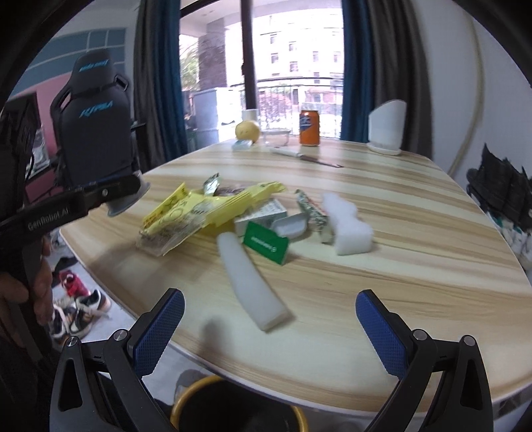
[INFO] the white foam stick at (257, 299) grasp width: 21 millimetres.
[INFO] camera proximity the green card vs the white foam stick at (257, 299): The white foam stick.
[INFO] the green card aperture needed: 22 millimetres.
